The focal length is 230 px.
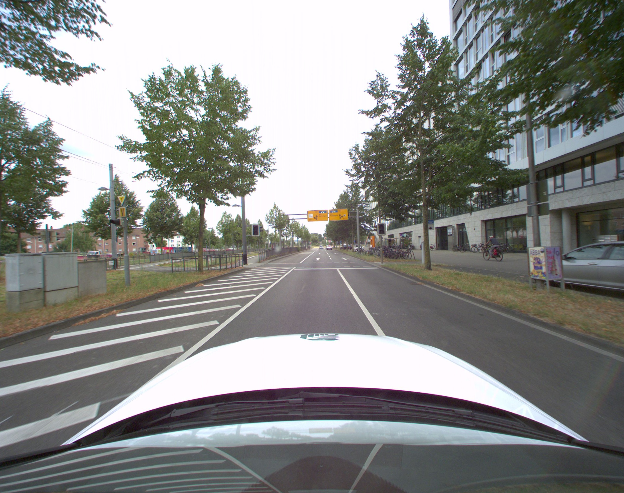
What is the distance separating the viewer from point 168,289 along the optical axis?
7.70 metres

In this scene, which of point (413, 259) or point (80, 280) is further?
point (413, 259)

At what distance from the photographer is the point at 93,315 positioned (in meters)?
5.12

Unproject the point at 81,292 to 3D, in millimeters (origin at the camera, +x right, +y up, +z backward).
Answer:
(-6890, -1368, -6837)

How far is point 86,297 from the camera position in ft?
22.6

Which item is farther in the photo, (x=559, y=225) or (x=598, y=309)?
(x=559, y=225)

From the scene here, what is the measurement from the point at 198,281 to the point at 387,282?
765 centimetres

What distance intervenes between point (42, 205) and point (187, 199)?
23.4m

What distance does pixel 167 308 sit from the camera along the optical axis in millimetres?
5828

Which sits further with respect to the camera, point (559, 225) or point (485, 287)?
point (559, 225)

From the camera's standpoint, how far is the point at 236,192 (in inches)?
444

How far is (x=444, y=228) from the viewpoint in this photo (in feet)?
120

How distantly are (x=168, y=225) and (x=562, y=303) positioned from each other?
1890 inches

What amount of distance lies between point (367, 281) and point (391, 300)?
3.40 m

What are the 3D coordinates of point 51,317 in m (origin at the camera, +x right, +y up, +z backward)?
(-5.36, -1.45, -4.73)

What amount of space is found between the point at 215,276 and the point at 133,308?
5.13 meters

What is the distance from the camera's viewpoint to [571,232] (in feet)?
60.5

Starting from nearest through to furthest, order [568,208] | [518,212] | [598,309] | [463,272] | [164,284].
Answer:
[598,309]
[164,284]
[463,272]
[568,208]
[518,212]

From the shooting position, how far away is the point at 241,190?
35.8 ft

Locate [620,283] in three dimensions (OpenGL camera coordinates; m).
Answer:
(7.39, -0.92, -5.67)

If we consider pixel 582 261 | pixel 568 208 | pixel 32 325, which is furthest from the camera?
pixel 568 208

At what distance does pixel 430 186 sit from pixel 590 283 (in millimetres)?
7632

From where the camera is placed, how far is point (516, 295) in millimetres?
5929
